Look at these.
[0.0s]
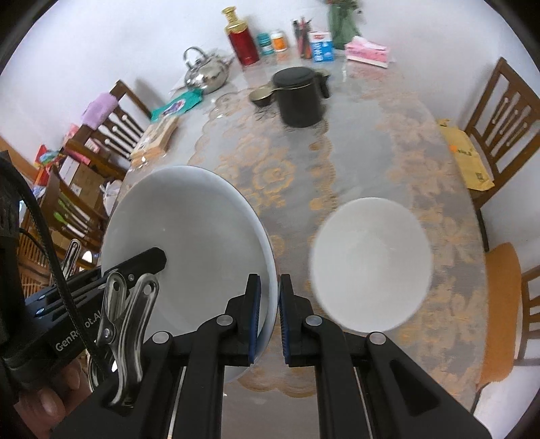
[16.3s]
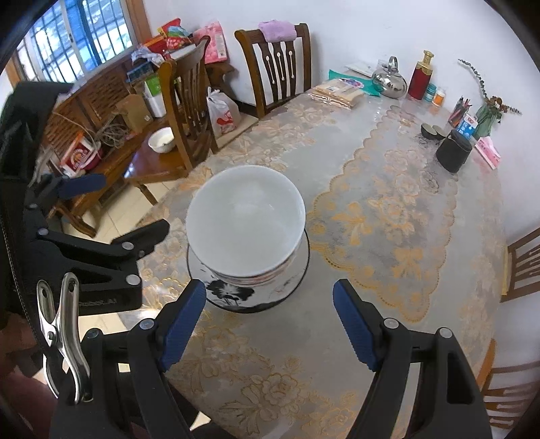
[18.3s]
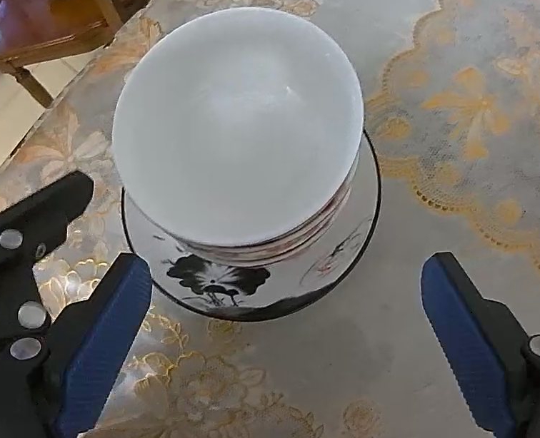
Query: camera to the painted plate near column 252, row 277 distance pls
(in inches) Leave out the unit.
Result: 11.8
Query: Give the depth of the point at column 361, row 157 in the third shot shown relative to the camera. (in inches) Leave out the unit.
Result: 11.3
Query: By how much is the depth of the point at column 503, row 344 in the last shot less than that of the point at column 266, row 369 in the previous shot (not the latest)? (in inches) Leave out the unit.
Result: 6.9
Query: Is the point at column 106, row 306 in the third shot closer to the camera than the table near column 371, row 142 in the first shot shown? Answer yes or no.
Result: Yes
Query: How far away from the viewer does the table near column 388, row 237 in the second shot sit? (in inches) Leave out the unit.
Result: 13.4
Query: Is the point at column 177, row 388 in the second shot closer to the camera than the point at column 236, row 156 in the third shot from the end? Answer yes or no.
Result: Yes
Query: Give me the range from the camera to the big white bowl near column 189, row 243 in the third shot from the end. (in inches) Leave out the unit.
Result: 5.9
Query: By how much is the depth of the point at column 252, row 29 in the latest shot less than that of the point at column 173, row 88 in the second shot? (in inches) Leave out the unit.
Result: 11.6
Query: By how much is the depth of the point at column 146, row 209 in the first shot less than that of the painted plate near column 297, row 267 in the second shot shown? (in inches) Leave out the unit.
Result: 6.2
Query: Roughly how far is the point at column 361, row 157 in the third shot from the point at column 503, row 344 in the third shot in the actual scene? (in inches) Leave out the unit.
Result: 8.7
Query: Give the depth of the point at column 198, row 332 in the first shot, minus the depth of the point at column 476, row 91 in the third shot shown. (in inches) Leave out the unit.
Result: -10.7
